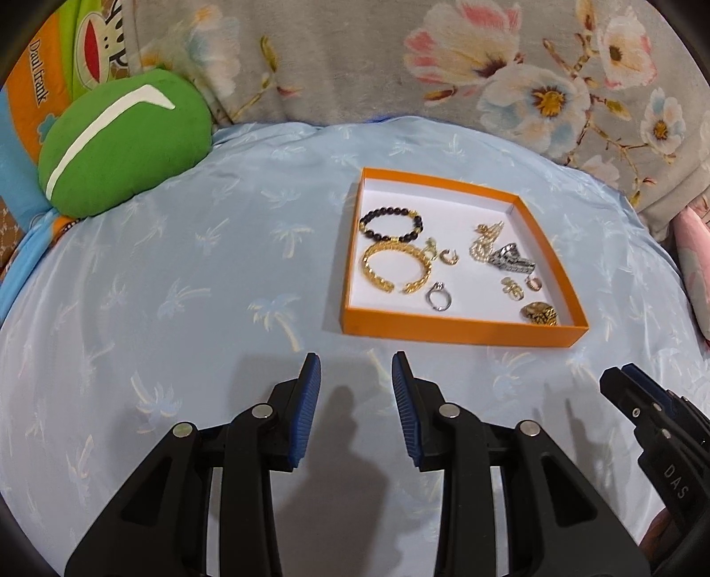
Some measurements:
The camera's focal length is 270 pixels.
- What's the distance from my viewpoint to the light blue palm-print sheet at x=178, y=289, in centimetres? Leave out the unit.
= 20.3
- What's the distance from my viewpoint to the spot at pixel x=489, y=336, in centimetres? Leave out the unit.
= 17.8
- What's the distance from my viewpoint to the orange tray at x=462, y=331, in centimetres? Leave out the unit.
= 17.5
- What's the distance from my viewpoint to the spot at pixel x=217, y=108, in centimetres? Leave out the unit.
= 39.4
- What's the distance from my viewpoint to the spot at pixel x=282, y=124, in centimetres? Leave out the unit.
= 40.4
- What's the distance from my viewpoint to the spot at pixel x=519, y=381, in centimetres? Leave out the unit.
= 16.9
